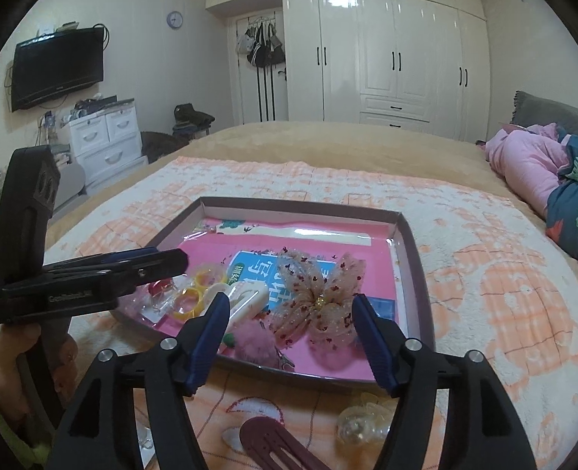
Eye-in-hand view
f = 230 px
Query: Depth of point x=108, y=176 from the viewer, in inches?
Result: 43.4 in
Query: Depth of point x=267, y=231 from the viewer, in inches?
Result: 12.6 in
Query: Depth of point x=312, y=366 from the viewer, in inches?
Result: 6.5 in
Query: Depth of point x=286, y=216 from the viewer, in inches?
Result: 13.0 in
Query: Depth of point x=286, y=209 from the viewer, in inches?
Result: 12.9 in
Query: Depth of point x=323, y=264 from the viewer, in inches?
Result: 10.2 in
